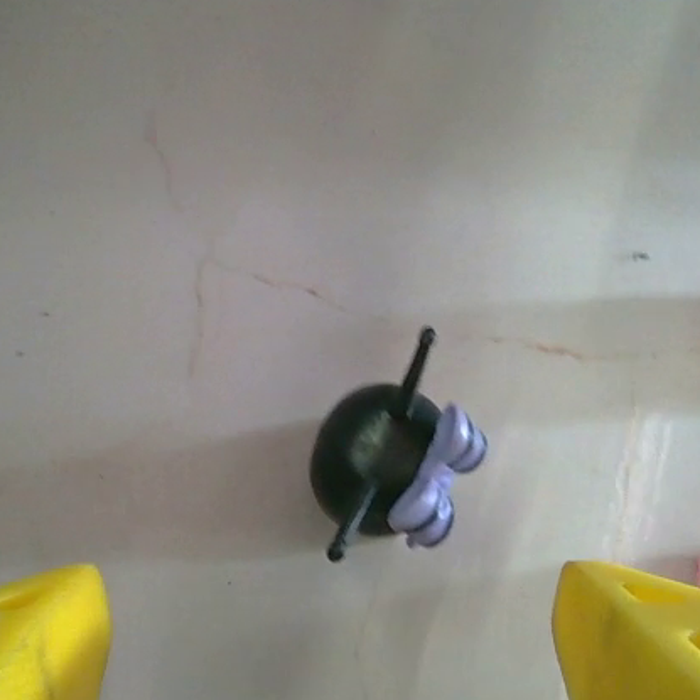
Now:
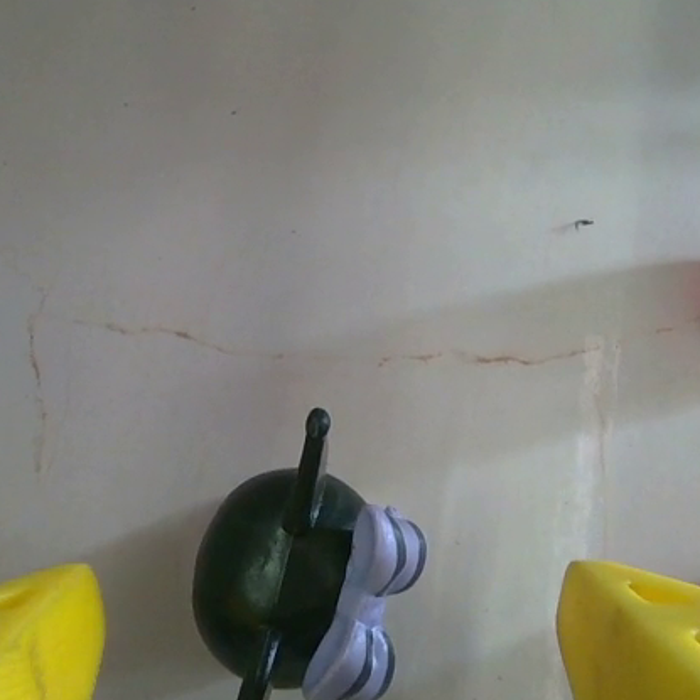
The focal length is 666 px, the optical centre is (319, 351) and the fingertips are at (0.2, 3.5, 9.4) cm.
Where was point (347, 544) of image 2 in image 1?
[430, 432]
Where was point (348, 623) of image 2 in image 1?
[426, 480]
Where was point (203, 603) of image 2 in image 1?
[318, 463]
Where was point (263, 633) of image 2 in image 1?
[363, 482]
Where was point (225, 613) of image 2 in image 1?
[333, 471]
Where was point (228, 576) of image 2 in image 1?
[340, 443]
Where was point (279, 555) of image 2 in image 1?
[381, 430]
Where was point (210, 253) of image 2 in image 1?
[341, 235]
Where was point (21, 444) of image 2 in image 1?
[180, 353]
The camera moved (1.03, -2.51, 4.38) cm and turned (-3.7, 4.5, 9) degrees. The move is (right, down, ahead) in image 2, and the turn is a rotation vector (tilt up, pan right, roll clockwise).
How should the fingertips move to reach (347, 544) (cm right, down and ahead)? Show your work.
In image 1: (430, 432)
Lens distortion: small
With the camera's turn undone = (430, 432) rotated by (3.7, -4.5, -9) degrees = (384, 374)
Shift in y = 374 − 544 = -170 px
Pixels from centre = 374 − 351 = 23 px
Depth = (focal length × move down − pixels from centre × move ahead) ÷ shift = (666 × (-2.51) − 23 × 4.38) ÷ (-170) = (-1671.66 − 100.74) ÷ (-170) = -1772.4 ÷ (-170) = 10.4 cm
Right of the camera = (x − centre x) × depth ÷ focal length = (347 − 319) × 10.4 ÷ 666 = 0.4 cm
Down from the camera = (y − centre y) × depth ÷ focal length = (544 − 351) × 10.4 ÷ 666 = 3.0 cm
Offset = (right, down, depth) − fingertips = (0.4, 3.0, 10.4) − (0.2, 3.5, 9.4) = (0.2, -0.5, 1.0) cm
Between the fingers? maybe
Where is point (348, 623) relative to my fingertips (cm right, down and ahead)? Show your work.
In image 1: (426, 480)
Lens distortion: small
With the camera's turn undone = (426, 480) rotated by (3.7, -4.5, -9) degrees = (387, 421)
Shift in y = 421 − 623 = -202 px
Pixels from centre = 421 − 351 = 70 px
Depth = (focal length × move down − pixels from centre × move ahead) ÷ shift = (666 × (-2.51) − 70 × 4.38) ÷ (-202) = (-1671.66 − 306.6) ÷ (-202) = -1978.26 ÷ (-202) = 9.8 cm
Right of the camera = (x − centre x) × depth ÷ focal length = (348 − 319) × 9.8 ÷ 666 = 0.4 cm
Down from the camera = (y − centre y) × depth ÷ focal length = (623 − 351) × 9.8 ÷ 666 = 4.0 cm
Offset = (right, down, depth) − fingertips = (0.4, 4.0, 9.8) − (0.2, 3.5, 9.4) = (0.2, 0.5, 0.4) cm
Between the fingers? yes
